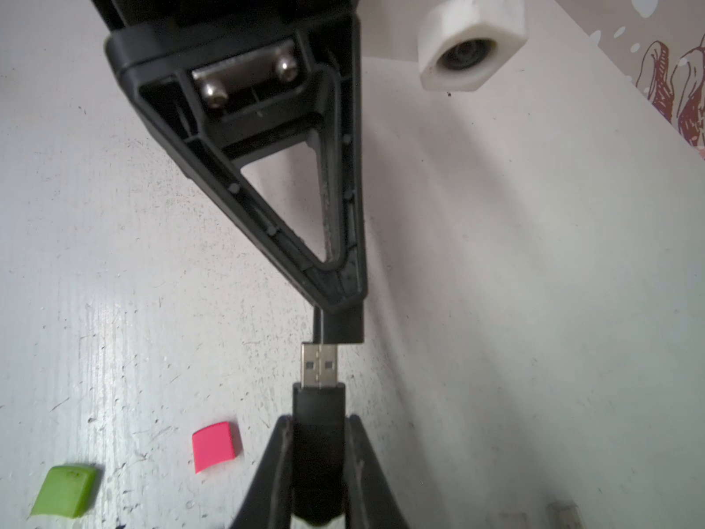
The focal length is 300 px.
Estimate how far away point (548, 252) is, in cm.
23.7
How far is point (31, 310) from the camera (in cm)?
16.8
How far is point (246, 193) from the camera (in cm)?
8.4
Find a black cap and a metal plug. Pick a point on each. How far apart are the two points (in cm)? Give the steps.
Black cap: pixel (341, 328), depth ≈ 9.5 cm
Metal plug: pixel (320, 363), depth ≈ 9.3 cm
Difference across the image ≈ 1.2 cm
Depth difference = 9.5 − 9.3 = 0.2 cm
Distance = √(difference across the image² + depth difference²) = √(1.2² + 0.2²) = 1.2 cm
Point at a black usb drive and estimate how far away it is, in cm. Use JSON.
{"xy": [318, 408], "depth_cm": 9.2}
